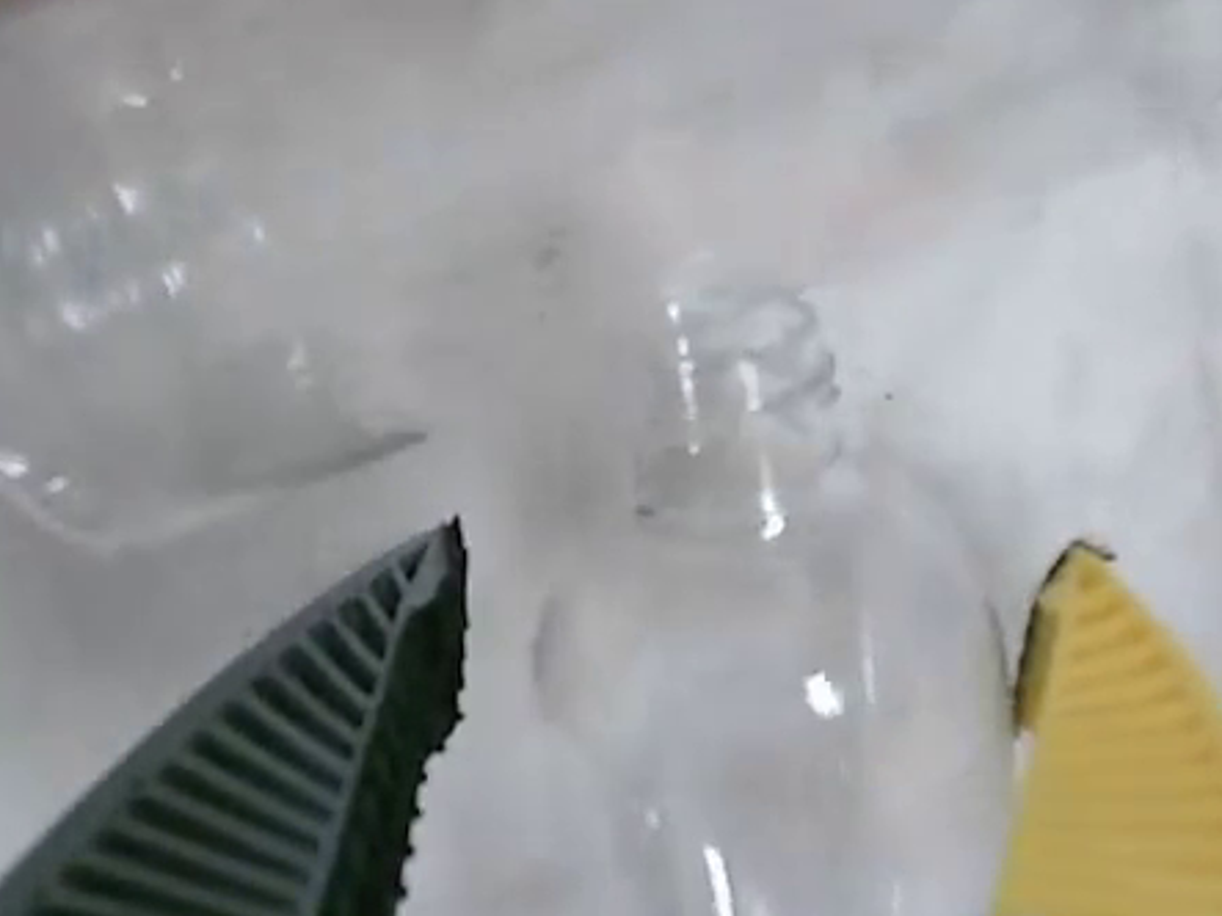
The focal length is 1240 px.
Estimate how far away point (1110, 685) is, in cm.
10.5
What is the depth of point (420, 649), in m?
0.116
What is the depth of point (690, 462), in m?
0.146
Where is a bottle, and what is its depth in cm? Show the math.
Position in the image: (776, 682)
Opposite edges: (580, 748), (983, 598)
Apparent size = √((983 − 580)² + (748 − 598)²) = 430 px
Actual size ≈ 5.4 cm
Depth = focal length × actual size ÷ apparent size = 1240 × 5.4 ÷ 430 = 15.6 cm
